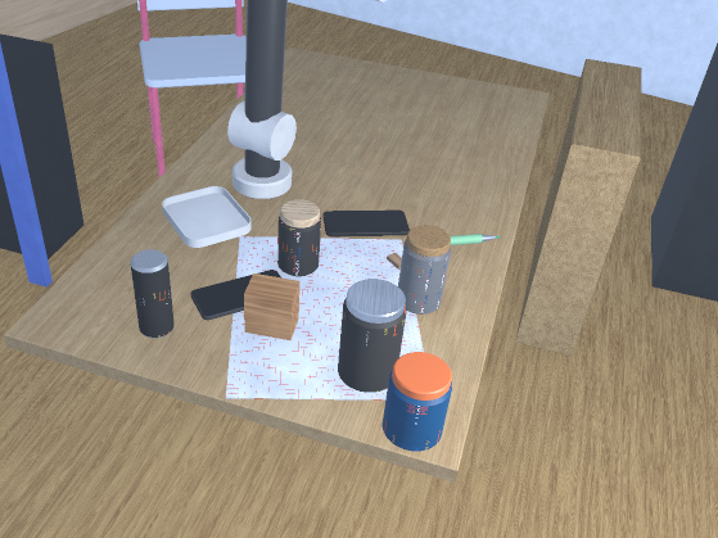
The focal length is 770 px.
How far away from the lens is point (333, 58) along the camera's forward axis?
6.634ft

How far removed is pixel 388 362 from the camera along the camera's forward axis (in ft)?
3.46

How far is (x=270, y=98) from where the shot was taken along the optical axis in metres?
1.37

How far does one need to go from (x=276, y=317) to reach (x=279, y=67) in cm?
47.7

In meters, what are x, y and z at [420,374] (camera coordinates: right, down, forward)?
(0.077, 0.133, 0.970)

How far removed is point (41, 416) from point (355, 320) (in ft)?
4.68

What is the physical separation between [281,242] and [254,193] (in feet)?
0.78

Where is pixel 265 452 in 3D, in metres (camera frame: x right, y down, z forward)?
(-0.254, 0.497, 2.055)

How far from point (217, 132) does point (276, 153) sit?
30.0 centimetres

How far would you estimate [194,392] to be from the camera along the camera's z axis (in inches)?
41.96

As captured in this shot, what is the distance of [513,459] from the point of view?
6.937ft

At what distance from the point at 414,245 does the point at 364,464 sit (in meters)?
1.06

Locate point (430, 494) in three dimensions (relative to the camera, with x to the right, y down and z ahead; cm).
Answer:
(18.5, 58.6, 199.7)

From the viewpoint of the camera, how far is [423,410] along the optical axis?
0.96 meters

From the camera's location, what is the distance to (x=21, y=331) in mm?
1128

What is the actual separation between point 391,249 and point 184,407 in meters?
1.06

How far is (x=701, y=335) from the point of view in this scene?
2589 millimetres

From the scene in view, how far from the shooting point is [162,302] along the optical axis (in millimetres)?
1102
